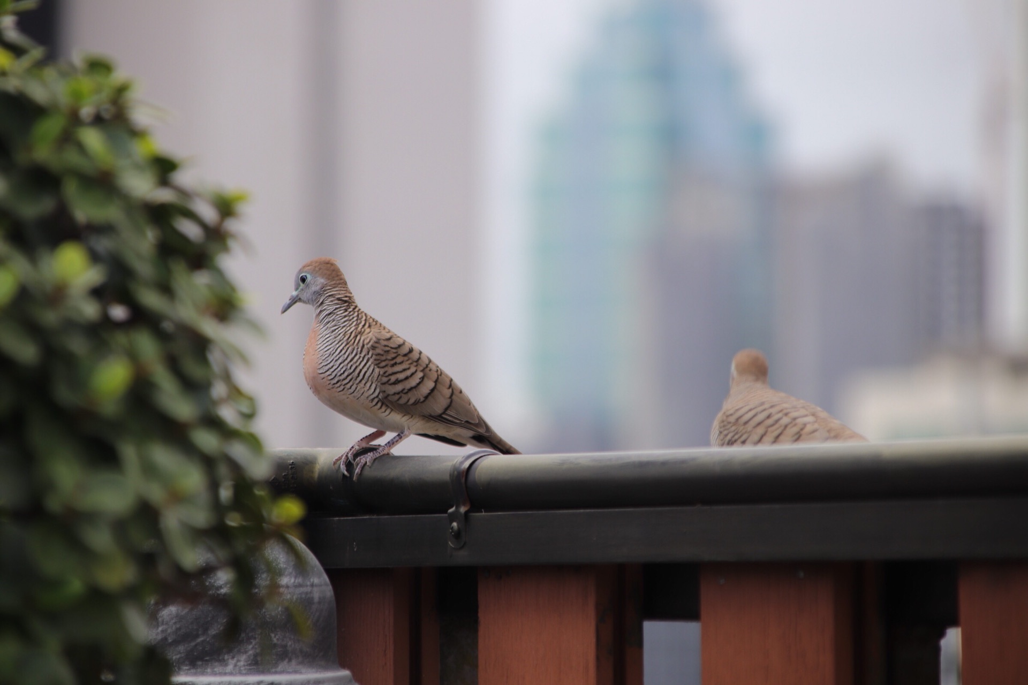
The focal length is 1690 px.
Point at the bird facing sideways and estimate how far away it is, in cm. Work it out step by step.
Pixel: (378, 374)
Endpoints: (294, 291), (518, 452)
Apparent size = √((518 - 294)² + (452 - 291)²) = 276 px
Physical size ≈ 20.0 cm
Distance = focal length × physical size / apparent size = 1690 × 20.0 / 276 = 122.5 cm
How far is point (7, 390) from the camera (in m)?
0.68
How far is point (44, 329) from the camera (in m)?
0.68
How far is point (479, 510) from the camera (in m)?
0.86
